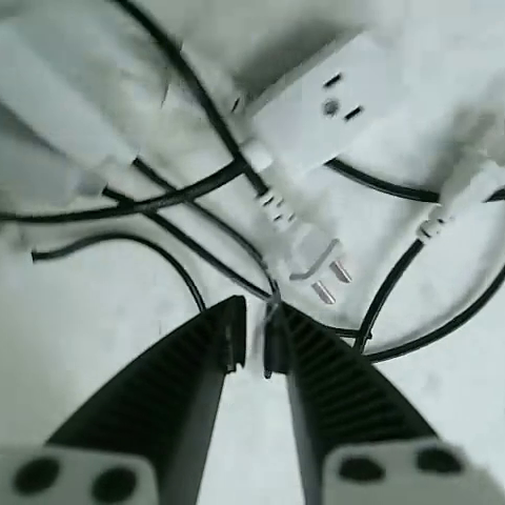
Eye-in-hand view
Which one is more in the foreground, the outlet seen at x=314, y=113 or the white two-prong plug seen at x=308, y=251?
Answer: The outlet.
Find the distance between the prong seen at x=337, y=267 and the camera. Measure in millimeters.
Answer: About 203 mm.
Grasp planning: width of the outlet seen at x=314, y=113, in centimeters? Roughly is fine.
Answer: About 3 cm.
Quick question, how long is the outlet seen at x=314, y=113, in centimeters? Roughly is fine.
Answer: About 5 cm.
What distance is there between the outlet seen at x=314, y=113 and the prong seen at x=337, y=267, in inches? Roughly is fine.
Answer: About 3 in.
